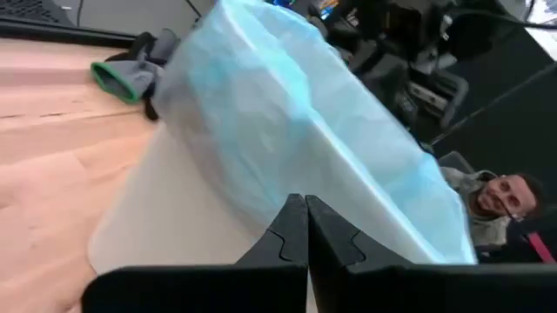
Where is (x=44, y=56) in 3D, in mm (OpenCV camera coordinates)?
(-332, -144, 392)

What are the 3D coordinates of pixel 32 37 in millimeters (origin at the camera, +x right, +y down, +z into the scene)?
(-349, -171, 393)

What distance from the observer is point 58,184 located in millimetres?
310

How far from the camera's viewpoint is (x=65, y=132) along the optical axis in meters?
0.35

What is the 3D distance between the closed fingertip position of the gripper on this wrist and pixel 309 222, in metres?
0.03

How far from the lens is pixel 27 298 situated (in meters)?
0.24

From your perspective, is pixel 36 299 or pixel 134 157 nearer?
pixel 36 299

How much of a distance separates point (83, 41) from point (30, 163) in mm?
251

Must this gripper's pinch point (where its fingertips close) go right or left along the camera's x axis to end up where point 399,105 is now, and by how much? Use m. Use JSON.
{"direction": "right", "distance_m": 0.125}

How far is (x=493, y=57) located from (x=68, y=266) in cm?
262.8

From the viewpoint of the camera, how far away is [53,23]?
42.3 cm

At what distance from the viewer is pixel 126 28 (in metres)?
1.86

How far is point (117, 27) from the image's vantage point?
5.872 feet

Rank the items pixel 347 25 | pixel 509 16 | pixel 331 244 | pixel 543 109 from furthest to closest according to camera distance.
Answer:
pixel 543 109 > pixel 347 25 > pixel 509 16 > pixel 331 244

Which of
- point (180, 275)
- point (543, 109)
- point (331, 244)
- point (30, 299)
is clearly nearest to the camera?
point (180, 275)

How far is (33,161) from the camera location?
1.003 ft

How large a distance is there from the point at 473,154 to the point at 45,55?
2.50 meters

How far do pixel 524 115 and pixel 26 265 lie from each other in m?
2.64

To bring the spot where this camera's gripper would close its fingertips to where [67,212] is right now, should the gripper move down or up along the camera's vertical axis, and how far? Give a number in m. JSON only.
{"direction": "down", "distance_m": 0.038}

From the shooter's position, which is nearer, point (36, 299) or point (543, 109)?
point (36, 299)

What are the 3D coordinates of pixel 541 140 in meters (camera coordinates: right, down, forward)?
(1.818, -0.132, 1.943)

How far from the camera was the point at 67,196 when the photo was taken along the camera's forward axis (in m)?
0.31

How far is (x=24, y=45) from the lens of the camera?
38.1 cm

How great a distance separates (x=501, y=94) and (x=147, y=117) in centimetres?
243.9

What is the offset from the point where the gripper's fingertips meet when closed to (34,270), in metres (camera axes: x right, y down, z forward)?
(-0.234, 0.082, 0.144)

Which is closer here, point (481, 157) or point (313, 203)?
point (313, 203)

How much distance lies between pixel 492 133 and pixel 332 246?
2538 millimetres
